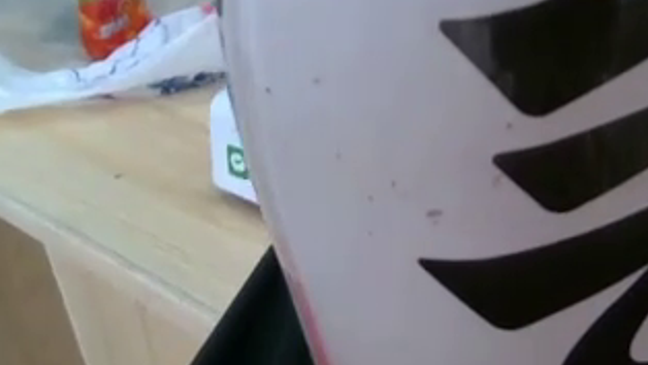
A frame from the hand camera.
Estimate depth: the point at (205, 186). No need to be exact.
about 0.44 m
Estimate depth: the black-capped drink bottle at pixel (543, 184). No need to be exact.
about 0.06 m
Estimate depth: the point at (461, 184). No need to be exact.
about 0.06 m
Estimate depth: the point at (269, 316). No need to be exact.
about 0.10 m
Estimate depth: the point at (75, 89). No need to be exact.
about 0.56 m
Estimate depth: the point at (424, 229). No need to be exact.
about 0.06 m
